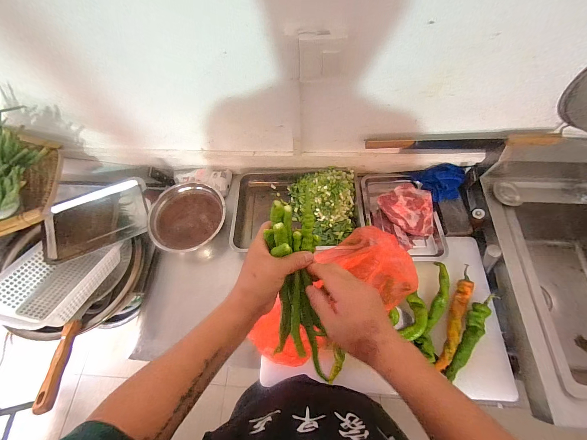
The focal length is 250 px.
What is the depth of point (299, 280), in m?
0.345
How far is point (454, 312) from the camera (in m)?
0.600
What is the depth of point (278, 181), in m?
0.743
